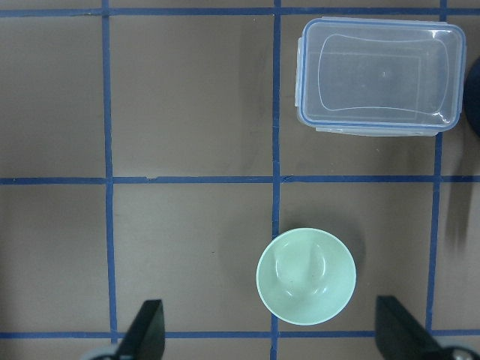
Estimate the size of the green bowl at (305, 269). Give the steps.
True size ≈ 13.5 cm
Edge pixels: (256, 276), (355, 276)
Apparent size = 355 - 256 = 99 px
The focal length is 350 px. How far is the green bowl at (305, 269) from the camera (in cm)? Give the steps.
Depth = focal length * true size / apparent size = 350 * 13.5 / 99 = 47.7 cm
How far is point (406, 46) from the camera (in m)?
0.431
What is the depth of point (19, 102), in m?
0.505
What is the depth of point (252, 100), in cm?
50.6
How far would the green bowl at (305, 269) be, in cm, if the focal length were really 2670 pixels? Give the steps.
Depth = focal length * true size / apparent size = 2670 * 13.5 / 99 = 364.1 cm
